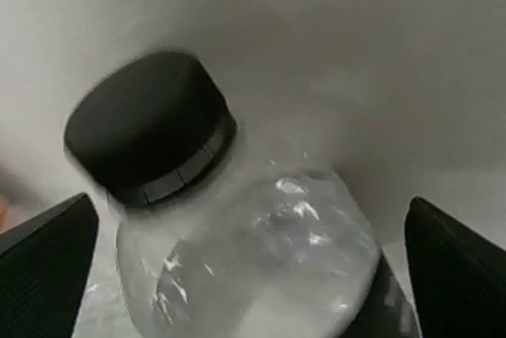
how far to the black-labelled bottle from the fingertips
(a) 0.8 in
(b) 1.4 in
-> b
